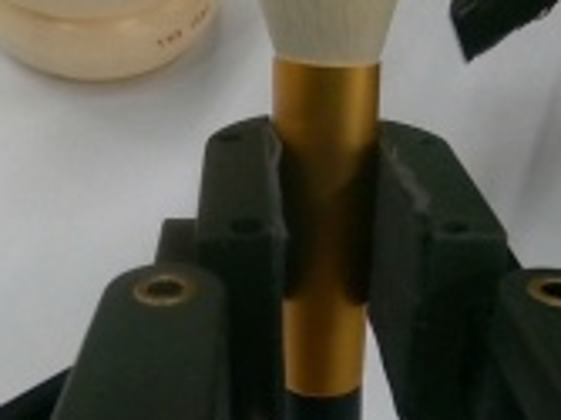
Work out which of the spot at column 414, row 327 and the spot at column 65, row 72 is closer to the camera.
The spot at column 414, row 327.
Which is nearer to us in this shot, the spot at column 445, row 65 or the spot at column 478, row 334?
The spot at column 478, row 334.
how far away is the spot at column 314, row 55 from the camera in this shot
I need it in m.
Roughly 0.097 metres.
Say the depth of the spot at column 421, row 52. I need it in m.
Roughly 0.336 metres.
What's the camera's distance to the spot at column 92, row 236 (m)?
Roughly 0.269 metres.
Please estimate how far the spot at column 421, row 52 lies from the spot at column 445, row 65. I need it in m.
Roughly 0.013 metres.
